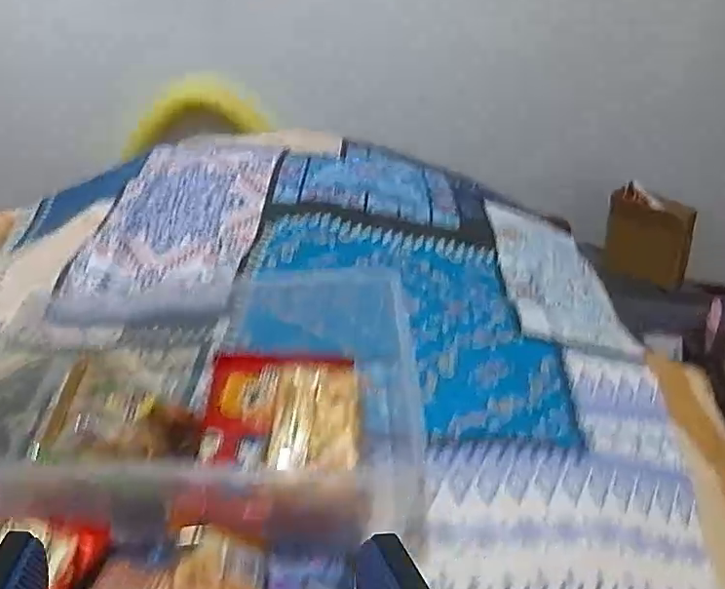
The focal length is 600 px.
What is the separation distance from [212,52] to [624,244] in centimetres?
103.5

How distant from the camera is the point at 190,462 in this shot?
1.012ft

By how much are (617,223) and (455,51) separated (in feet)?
1.729

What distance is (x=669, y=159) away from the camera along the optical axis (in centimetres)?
146.5

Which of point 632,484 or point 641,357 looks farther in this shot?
point 641,357

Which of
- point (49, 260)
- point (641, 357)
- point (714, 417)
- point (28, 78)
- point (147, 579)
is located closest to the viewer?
point (147, 579)

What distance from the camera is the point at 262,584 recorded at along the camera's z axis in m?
0.262

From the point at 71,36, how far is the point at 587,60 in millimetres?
1249

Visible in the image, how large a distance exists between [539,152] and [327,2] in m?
0.620

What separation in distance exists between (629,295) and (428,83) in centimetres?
65.9

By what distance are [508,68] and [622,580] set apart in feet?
4.284

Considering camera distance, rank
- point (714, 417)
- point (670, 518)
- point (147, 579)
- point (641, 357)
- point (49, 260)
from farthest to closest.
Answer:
point (49, 260)
point (641, 357)
point (714, 417)
point (670, 518)
point (147, 579)

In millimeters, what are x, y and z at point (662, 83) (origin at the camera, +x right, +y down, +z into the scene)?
(800, -558, 1358)

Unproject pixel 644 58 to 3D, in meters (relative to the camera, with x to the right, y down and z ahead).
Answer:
(0.743, -0.604, 1.329)

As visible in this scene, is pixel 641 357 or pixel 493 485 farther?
pixel 641 357

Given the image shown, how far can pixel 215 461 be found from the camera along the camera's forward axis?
0.311 metres

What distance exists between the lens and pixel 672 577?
0.931 ft

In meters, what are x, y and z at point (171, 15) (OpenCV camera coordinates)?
(-0.404, -0.680, 1.279)

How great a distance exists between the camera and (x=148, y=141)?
1422 millimetres

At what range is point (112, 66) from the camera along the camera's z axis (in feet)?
4.374

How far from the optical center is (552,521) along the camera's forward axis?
31.0 centimetres

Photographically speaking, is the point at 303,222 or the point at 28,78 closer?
the point at 303,222

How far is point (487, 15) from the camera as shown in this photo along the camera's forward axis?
1296mm
